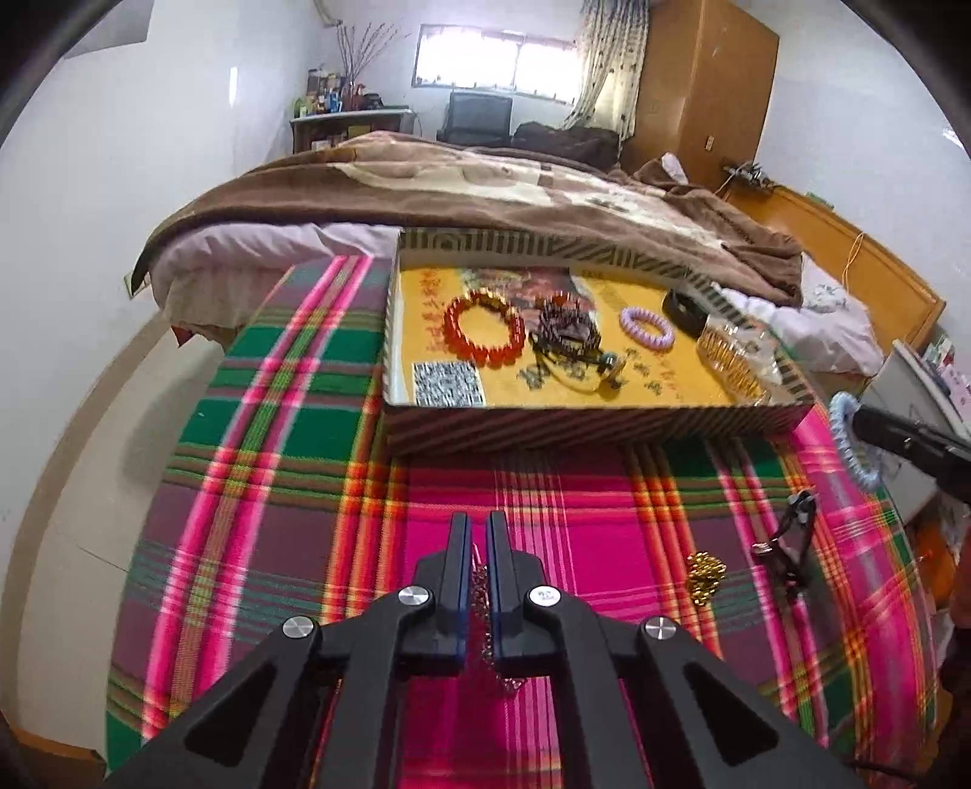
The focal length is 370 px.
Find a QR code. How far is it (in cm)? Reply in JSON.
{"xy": [447, 382], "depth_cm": 21.5}
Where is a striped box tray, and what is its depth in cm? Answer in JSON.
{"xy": [546, 428], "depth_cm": 17.4}
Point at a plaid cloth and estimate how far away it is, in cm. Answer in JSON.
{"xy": [273, 460], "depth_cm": 16.4}
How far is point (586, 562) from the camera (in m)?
0.15
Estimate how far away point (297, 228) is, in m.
0.46
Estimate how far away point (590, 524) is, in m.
0.17
